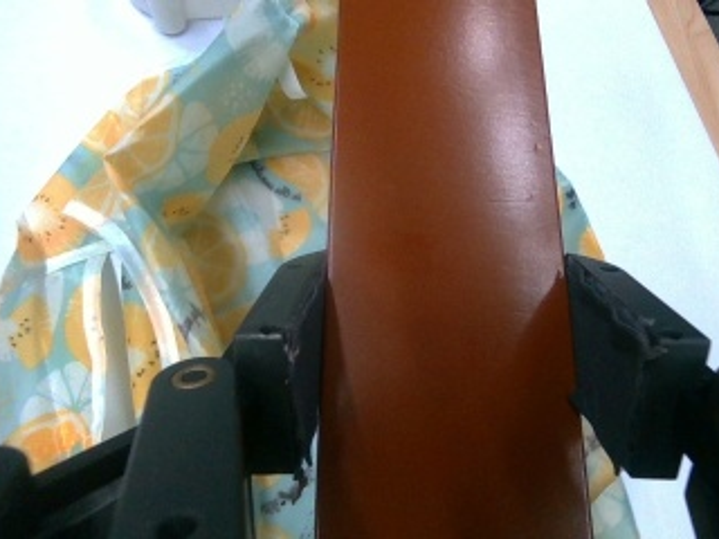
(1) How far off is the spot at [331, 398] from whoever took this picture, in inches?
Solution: Around 3.2 inches
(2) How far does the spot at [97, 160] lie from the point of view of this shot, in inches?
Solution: Around 9.3 inches
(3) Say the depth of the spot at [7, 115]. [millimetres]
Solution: Around 250 millimetres
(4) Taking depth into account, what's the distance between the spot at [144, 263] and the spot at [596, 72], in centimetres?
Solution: Around 30.6 centimetres
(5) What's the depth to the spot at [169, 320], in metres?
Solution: Around 0.211 metres
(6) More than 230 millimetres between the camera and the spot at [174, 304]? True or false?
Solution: False
